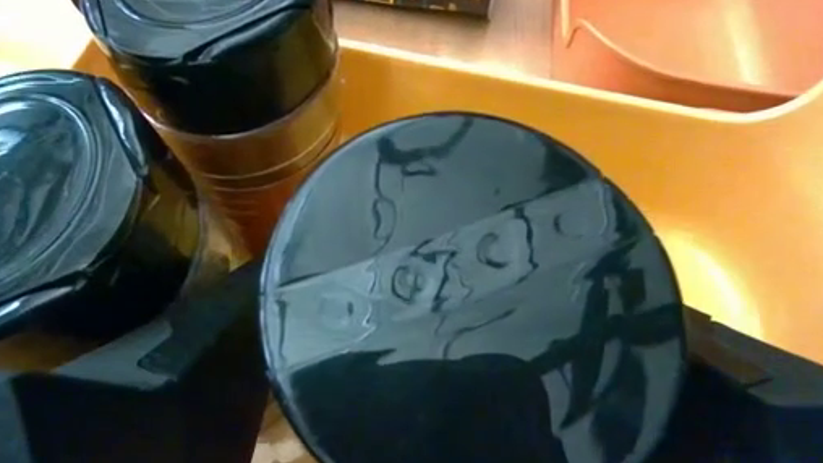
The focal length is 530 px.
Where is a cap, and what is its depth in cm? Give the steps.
Location: (472, 324)
Endpoints: (263, 292), (677, 289)
Apparent span = sqrt((677 - 263)^2 + (292 - 289)^2) = 414 px
Physical span: about 4.8 cm
Depth = focal length * physical span / apparent span = 530 * 4.8 / 414 = 6.1 cm
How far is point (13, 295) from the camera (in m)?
0.06
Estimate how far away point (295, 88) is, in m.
0.10
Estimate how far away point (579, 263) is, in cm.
6.1
